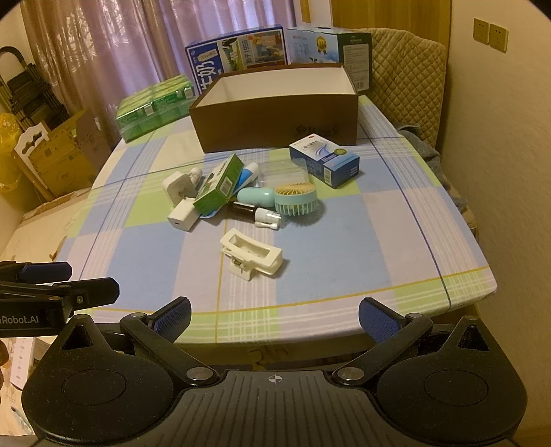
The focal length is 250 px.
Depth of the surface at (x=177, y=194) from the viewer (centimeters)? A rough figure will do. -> 43 cm
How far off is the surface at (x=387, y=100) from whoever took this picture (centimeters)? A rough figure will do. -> 80 cm
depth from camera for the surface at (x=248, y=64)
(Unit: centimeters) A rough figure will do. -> 62 cm
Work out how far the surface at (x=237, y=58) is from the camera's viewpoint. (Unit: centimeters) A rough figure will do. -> 61 cm
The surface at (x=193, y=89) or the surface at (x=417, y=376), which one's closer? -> the surface at (x=417, y=376)
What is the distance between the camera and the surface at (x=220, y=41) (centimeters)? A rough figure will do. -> 56 cm
